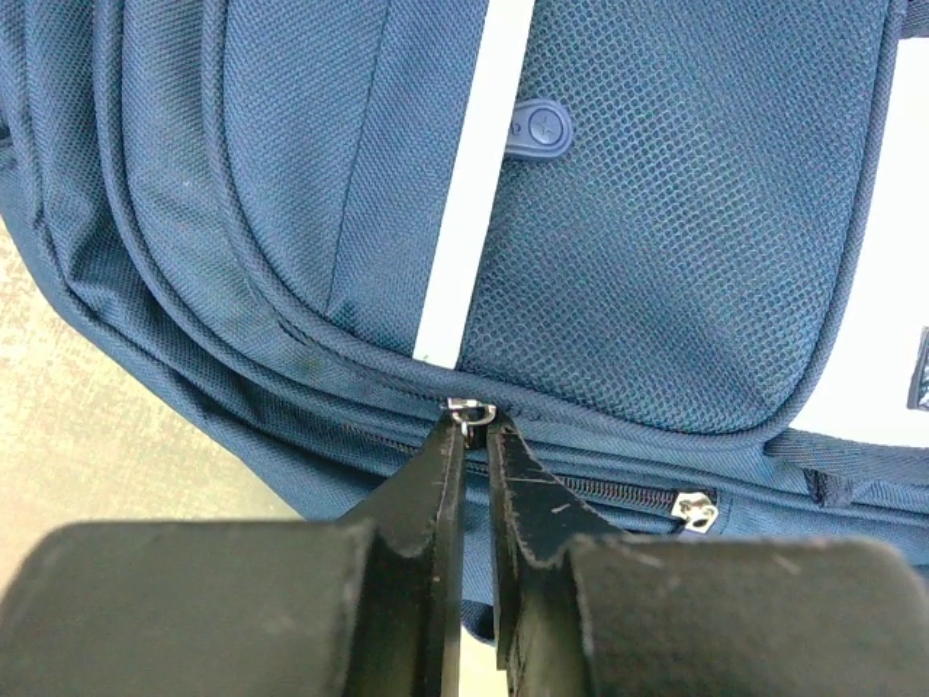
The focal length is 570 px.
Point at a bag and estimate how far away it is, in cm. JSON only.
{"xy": [227, 173], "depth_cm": 13.0}
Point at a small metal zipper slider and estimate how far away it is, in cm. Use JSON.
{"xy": [472, 414], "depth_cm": 13.3}
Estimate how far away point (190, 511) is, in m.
0.198
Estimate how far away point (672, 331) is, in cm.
13.4
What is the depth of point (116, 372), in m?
0.191
